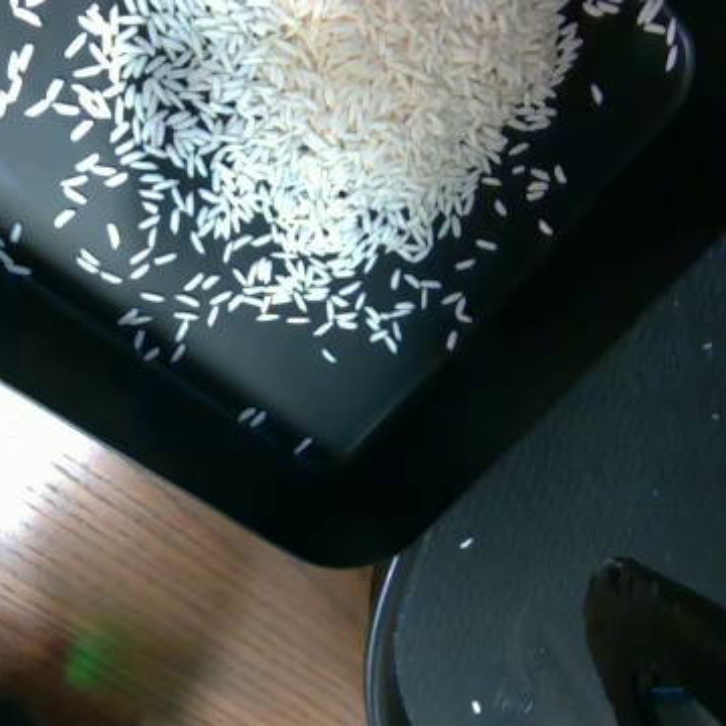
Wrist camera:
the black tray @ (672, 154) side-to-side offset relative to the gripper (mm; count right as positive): 112
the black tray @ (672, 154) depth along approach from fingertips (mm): 123
